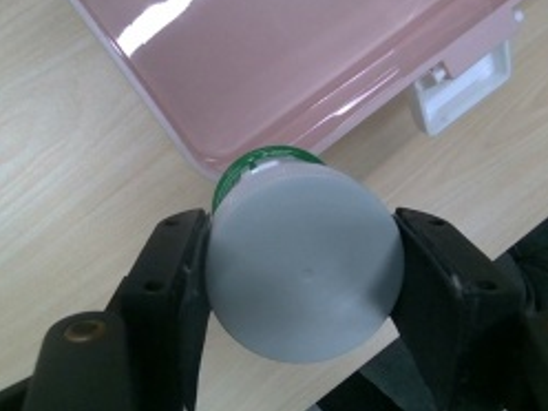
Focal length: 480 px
> depth check: the surface at (47, 180) vs the surface at (491, 314), which is farther
surface at (47, 180)
> Distance between the surface at (20, 62) and the surface at (491, 314) please
Answer in centimeters. Just the number.
26.8
> Tell me the distance between the surface at (47, 180) and the surface at (445, 78). Answer in centimeters. Just the number.
21.4
> Report the depth value at the surface at (34, 359). Answer in centimeters. Just the number.
28.1
